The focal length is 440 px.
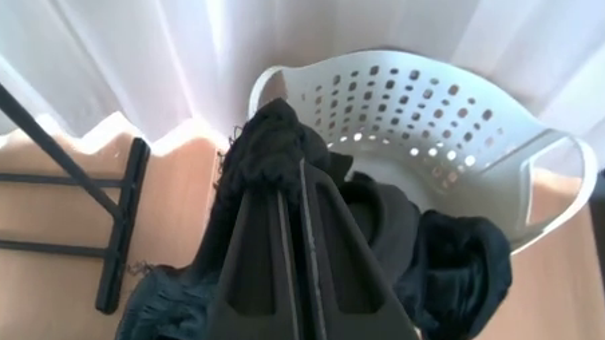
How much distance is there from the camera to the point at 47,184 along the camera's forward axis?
3.196 feet

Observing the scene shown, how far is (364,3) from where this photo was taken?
646 mm

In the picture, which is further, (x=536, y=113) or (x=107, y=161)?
(x=107, y=161)

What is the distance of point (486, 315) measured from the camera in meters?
0.591

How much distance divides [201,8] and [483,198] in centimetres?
57.4

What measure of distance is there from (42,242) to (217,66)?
57.5 centimetres

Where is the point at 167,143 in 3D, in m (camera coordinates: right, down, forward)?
(-0.325, -0.063, 1.026)

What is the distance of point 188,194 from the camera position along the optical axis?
982 mm

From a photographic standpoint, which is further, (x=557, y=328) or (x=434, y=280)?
(x=557, y=328)

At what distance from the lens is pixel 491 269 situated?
0.567m

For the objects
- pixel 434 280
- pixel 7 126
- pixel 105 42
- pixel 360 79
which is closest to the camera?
pixel 434 280

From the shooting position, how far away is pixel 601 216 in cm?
96.7

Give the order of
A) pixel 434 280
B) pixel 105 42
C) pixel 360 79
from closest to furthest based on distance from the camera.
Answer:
1. pixel 434 280
2. pixel 105 42
3. pixel 360 79

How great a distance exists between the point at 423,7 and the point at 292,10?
18.9 cm

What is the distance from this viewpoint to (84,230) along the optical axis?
92.6 centimetres

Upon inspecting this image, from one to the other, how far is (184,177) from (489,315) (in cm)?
69.0

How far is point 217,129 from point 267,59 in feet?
0.874

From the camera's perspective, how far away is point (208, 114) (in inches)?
37.87

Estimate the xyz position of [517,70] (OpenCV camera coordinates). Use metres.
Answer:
(0.339, -0.157, 0.738)

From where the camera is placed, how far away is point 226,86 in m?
0.805

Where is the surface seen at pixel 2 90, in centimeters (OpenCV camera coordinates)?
(-37.3, -10.0, 50.7)

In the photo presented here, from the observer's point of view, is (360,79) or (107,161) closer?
(360,79)

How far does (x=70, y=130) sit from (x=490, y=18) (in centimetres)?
87.3
